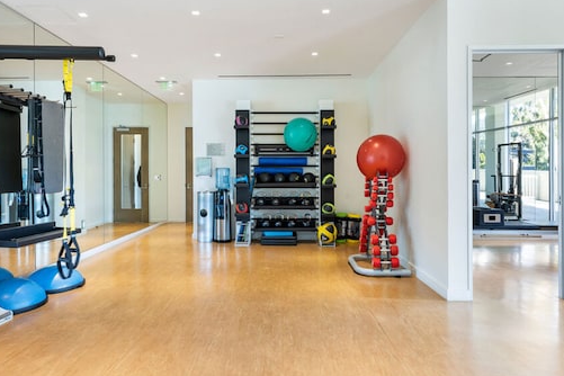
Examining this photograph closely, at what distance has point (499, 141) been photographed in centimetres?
899

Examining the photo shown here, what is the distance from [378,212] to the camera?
5.24m

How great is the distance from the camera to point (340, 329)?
130 inches

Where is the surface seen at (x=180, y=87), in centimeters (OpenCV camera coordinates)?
(-217, -216, 846)

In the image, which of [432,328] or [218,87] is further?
[218,87]

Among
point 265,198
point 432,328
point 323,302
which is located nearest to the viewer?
point 432,328

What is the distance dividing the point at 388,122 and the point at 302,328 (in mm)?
3972

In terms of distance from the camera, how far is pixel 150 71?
7196 mm

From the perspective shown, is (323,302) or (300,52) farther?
(300,52)

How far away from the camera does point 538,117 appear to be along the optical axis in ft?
27.3

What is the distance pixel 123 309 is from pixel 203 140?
459 cm

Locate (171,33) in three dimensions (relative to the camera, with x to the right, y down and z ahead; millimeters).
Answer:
(-1473, -2067, 5264)

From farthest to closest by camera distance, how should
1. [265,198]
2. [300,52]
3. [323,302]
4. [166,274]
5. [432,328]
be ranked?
[265,198] > [300,52] > [166,274] > [323,302] > [432,328]

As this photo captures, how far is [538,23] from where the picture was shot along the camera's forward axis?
406 cm

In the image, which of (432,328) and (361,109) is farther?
(361,109)

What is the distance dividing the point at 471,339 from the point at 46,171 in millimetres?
4195

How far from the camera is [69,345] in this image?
118 inches

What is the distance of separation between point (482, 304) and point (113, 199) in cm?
677

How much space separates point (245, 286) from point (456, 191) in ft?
8.13

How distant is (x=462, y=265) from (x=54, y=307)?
401cm

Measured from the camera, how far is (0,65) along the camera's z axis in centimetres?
416

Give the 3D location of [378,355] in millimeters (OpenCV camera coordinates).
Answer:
(673, 1162, 2827)

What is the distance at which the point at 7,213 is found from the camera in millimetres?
4278
